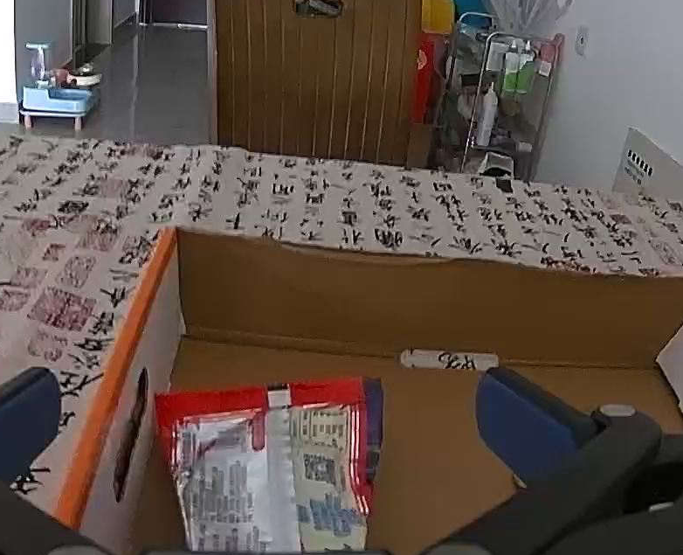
Depth-wise, the spot at pixel [624, 341] or the spot at pixel [84, 395]: which comes first?
Answer: spot at pixel [84, 395]
between the spot at pixel [46, 91] and the spot at pixel [676, 363] which is further from camera
Answer: spot at pixel [46, 91]
What's the length of the vector from the spot at pixel [84, 395] to the spot at pixel [46, 91]? I need it in cm.
Answer: 255.5
Which is farther from the spot the photo was taken from, the spot at pixel [147, 100] or the spot at pixel [536, 131]?
Answer: spot at pixel [147, 100]
Tell me the distance between the camera and the spot at pixel [240, 246]. I need it in cm.
Answer: 33.0
